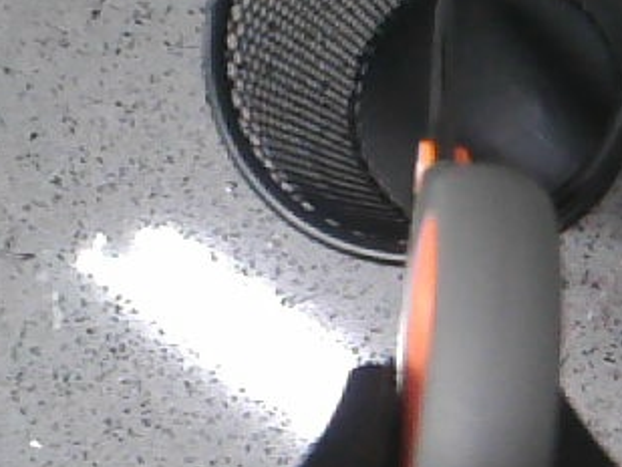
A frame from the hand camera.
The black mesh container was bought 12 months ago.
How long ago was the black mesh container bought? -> 12 months ago
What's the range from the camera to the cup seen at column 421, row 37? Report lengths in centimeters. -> approximately 27.5 cm
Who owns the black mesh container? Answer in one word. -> Unknown
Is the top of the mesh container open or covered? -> The top of the mesh container is open.
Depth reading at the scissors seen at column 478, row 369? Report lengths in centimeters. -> approximately 7.2 cm
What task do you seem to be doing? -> Putting scissors in a mesh holder
